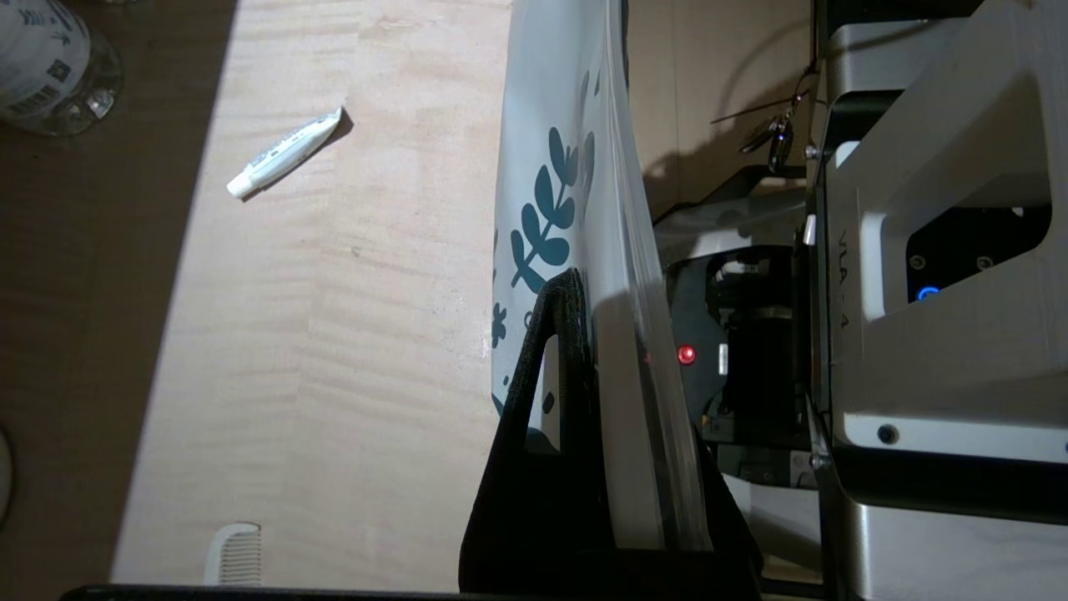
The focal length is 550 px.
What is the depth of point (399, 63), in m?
0.29
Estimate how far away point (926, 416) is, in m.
0.30
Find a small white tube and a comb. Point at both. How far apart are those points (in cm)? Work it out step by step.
Small white tube: at (284, 156), depth ~ 27.9 cm
Comb: at (234, 552), depth ~ 24.9 cm
Gap in the image plane ~ 19.1 cm
Depth gap = 27.9 - 24.9 = 3.0 cm
Distance = sqrt(gap in the image plane**2 + depth gap**2) = sqrt(19.1**2 + 3.0**2) = 19.3 cm
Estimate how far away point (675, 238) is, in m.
0.77
